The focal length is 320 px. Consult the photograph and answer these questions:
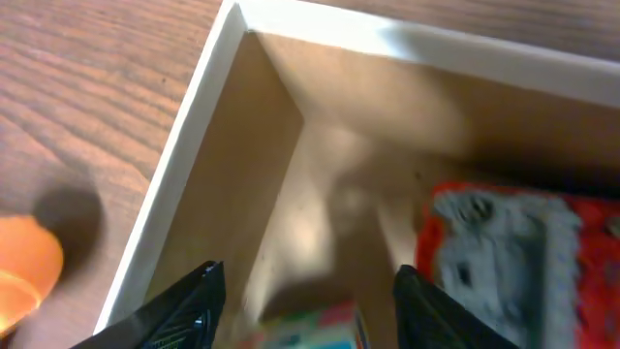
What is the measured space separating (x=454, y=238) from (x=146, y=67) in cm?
20.6

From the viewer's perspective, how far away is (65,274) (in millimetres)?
193

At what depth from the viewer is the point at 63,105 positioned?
0.213m

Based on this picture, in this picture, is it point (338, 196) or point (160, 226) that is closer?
point (160, 226)

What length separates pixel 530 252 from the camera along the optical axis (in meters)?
0.095

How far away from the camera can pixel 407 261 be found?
6.23 inches

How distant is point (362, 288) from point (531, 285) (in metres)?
0.081

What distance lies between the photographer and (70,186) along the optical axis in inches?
7.94

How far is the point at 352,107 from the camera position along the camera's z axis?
135 mm

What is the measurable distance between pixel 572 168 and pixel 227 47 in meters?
0.131

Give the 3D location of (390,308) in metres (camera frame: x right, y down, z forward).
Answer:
(0.042, 0.068, 0.156)

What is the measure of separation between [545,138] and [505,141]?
0.56 inches

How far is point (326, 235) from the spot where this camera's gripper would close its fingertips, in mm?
73

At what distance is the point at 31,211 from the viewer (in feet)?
0.670

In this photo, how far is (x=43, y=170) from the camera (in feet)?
0.681

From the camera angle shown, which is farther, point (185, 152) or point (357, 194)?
point (357, 194)

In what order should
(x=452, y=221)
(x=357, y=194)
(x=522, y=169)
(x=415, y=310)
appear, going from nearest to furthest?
(x=415, y=310)
(x=452, y=221)
(x=522, y=169)
(x=357, y=194)

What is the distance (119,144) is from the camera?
0.200 meters

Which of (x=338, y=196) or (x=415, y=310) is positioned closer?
(x=415, y=310)

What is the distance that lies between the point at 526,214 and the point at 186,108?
105 mm

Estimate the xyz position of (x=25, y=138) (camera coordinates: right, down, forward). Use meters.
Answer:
(-0.194, -0.024, 0.214)

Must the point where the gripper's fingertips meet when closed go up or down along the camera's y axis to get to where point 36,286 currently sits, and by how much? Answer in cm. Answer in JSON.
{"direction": "down", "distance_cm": 2.3}

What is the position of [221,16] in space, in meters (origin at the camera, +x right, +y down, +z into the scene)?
(-0.023, -0.041, 0.083)

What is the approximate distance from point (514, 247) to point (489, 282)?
1.3 centimetres

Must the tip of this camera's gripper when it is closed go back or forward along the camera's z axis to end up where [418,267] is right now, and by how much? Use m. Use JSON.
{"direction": "forward", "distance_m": 0.021}

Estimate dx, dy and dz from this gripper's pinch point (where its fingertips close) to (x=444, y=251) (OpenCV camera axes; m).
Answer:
(0.045, -0.009, 0.007)

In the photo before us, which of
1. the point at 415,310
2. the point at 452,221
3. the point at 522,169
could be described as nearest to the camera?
the point at 415,310
